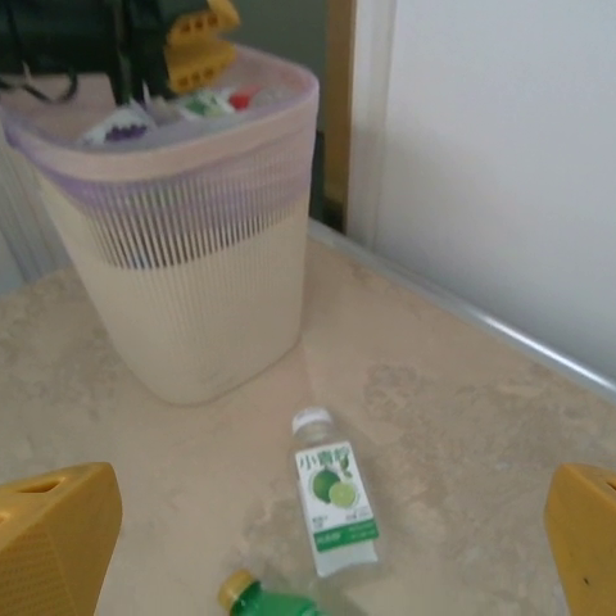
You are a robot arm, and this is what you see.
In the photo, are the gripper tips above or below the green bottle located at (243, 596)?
above
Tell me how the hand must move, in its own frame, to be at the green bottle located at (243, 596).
67 millimeters to the left, 287 millimeters down, 165 millimeters forward
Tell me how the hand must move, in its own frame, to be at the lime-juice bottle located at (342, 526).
7 millimeters to the right, 276 millimeters down, 218 millimeters forward
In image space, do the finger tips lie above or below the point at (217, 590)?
above
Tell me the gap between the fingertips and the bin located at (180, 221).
349 millimeters
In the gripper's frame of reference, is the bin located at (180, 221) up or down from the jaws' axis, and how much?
50 millimeters down
